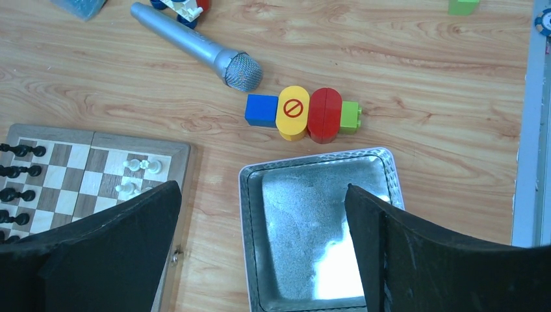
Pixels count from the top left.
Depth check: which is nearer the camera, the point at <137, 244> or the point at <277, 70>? The point at <137, 244>
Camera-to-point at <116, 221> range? 9.0 cm
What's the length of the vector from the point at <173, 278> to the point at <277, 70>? 30.6 cm
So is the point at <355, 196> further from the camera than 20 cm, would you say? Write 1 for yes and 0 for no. 0
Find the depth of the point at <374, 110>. 35.7 cm
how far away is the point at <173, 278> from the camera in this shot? 35.2 cm
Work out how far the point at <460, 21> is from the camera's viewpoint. 36.1 cm
